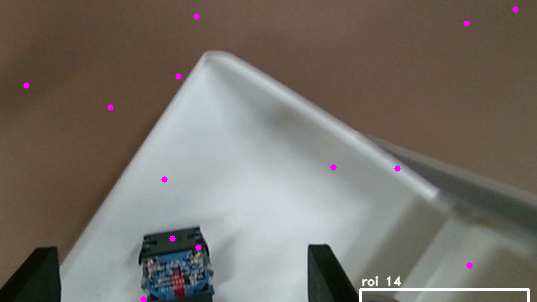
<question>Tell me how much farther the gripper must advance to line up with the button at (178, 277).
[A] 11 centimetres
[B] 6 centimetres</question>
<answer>[B]</answer>
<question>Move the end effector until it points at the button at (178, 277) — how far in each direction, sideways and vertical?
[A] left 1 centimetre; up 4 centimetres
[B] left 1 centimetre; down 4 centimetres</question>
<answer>[B]</answer>
